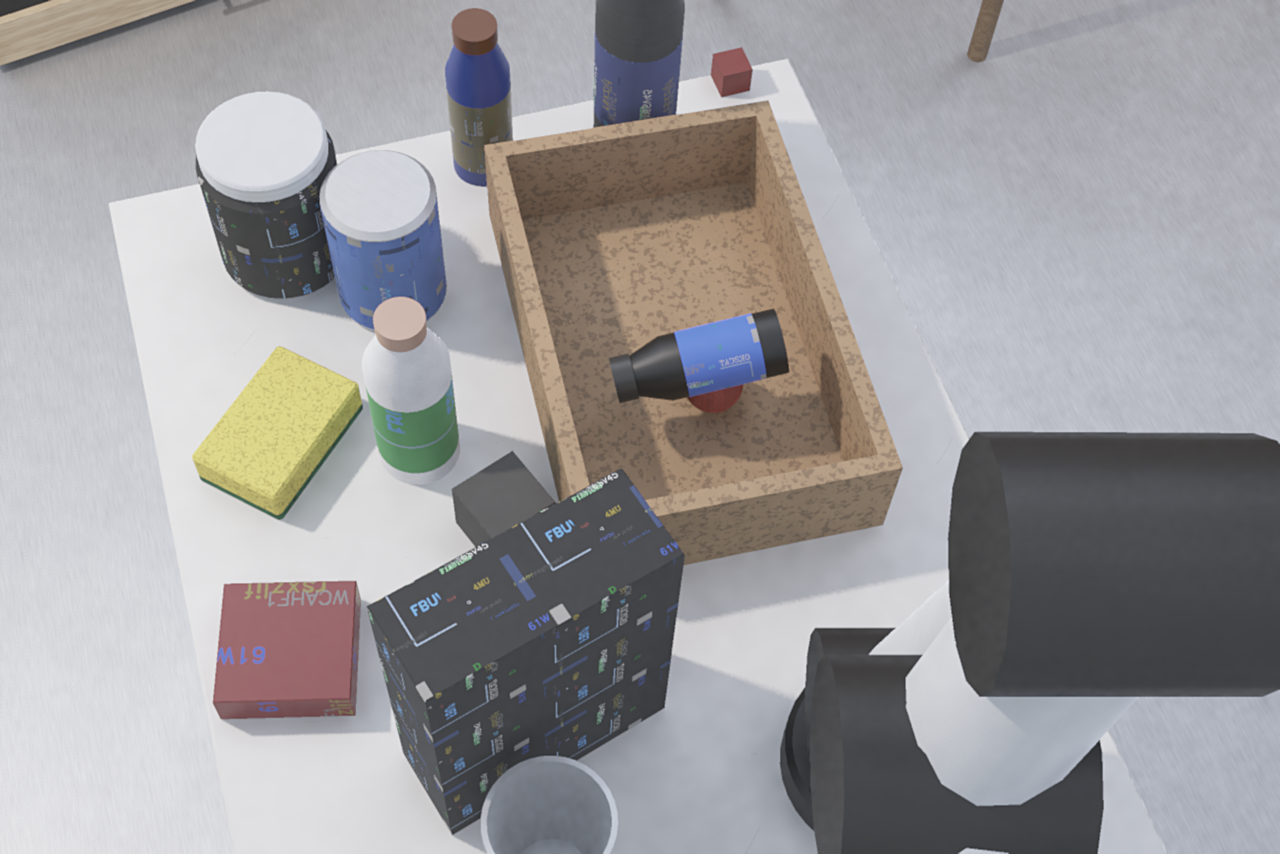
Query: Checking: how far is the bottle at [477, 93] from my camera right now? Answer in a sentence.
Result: Judging by eye, the bottle at [477, 93] is 111.9cm from the camera.
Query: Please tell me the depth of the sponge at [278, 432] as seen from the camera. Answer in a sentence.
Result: The image puts the sponge at [278, 432] at a depth of 105.7cm.
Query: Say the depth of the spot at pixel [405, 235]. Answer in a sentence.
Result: The spot at pixel [405, 235] lies at roughly 104.7cm from the camera.
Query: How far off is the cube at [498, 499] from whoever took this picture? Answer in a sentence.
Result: Relative to the camera, the cube at [498, 499] sits at a depth of 102.0cm.
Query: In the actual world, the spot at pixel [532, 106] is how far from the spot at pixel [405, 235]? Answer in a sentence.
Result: The straight-line distance between the spot at pixel [532, 106] and the spot at pixel [405, 235] is 126.6cm.
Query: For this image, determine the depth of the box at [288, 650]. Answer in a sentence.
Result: The z-distance from the camera to the box at [288, 650] is 98.4cm.
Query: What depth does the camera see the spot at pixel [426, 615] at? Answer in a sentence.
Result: The spot at pixel [426, 615] appears at a camera distance of 80.3cm.
